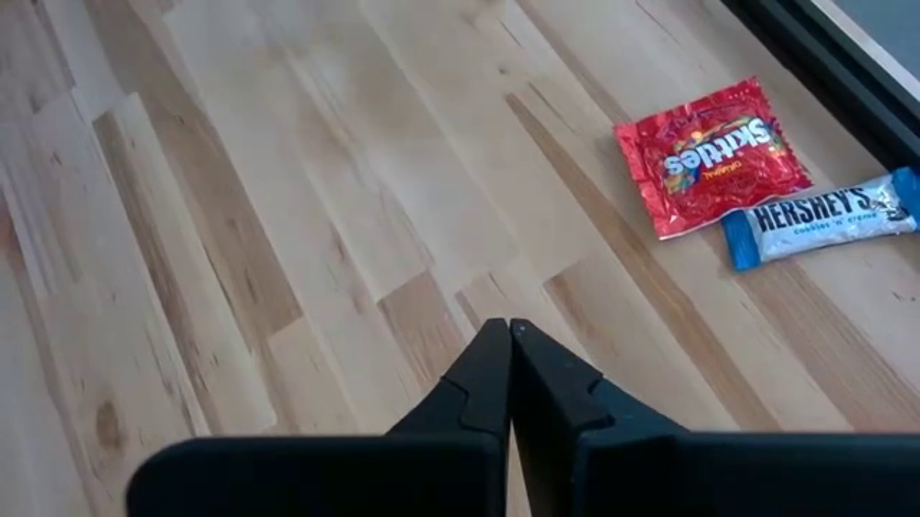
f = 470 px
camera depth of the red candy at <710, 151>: 25 centimeters.
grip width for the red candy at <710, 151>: 8 centimeters.
